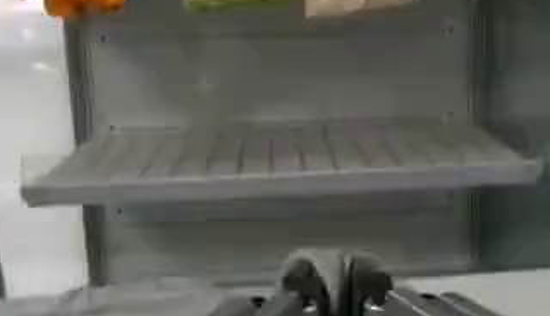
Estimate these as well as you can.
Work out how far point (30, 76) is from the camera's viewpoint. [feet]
4.4
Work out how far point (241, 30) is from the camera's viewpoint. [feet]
4.2
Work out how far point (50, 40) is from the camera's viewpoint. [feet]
4.4
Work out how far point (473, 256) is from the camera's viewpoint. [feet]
4.5
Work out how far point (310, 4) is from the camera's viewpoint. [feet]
3.0
